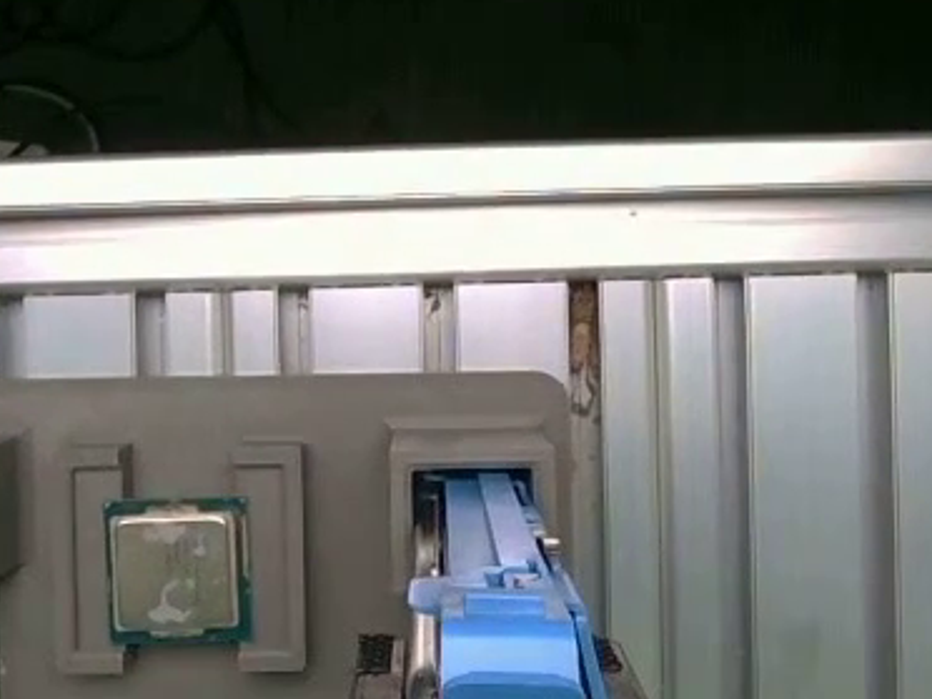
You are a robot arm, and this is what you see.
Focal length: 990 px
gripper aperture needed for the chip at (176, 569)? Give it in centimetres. 3.6 cm
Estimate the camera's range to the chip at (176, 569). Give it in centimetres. 25.4 cm
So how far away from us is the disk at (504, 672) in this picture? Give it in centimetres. 11.6 cm
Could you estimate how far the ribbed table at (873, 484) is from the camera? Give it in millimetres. 273 mm
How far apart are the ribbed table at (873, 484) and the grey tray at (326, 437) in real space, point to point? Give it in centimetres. 15.1 cm
